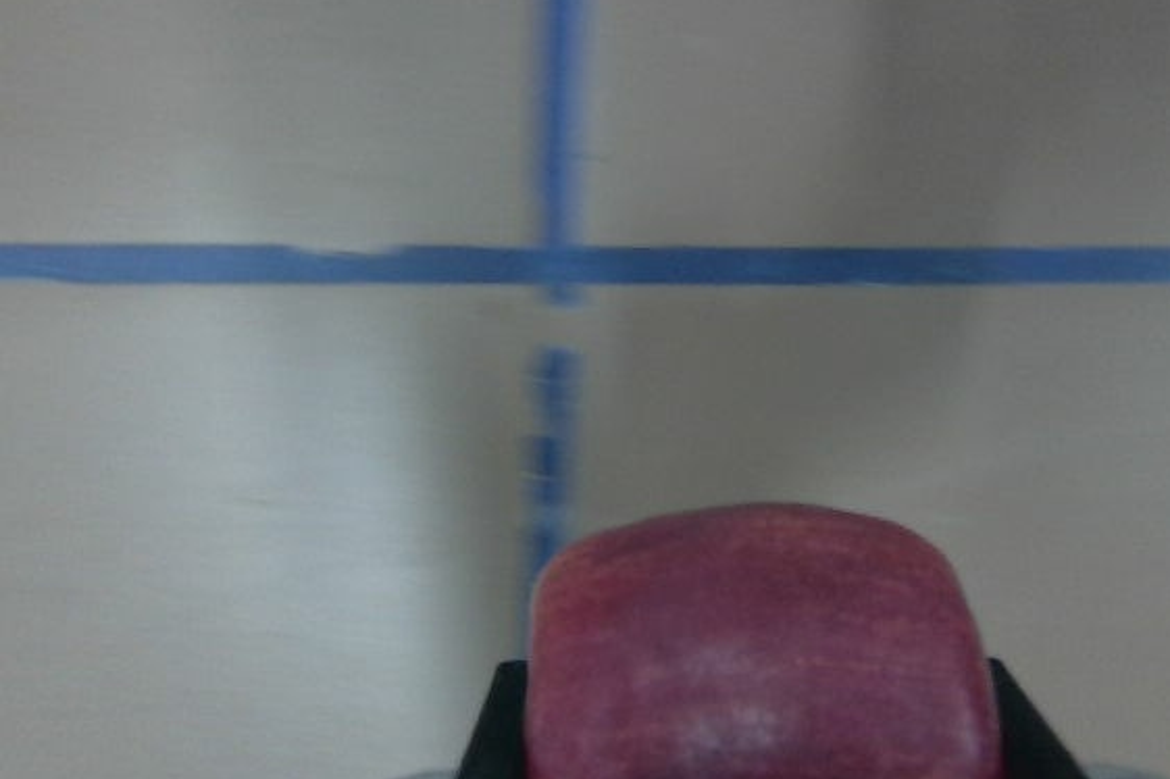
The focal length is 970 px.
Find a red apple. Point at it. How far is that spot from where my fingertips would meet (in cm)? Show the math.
Where the fingertips would meet: at (746, 704), depth ≈ 16.0 cm
Red apple: at (760, 682), depth ≈ 12.9 cm
Ahead = object depth − fingertip depth = 12.9 − 16.0 = -3.1 cm
Right of the fingertips ≈ -0.1 cm
Down from the fingertips ≈ -1.4 cm
Total distance = √(ahead² + right² + down²) = √((-3.1)² + (-0.1)² + (-1.4)²) = 3.4 cm
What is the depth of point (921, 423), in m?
0.279
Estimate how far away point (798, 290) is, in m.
0.268
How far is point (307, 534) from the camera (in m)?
0.274
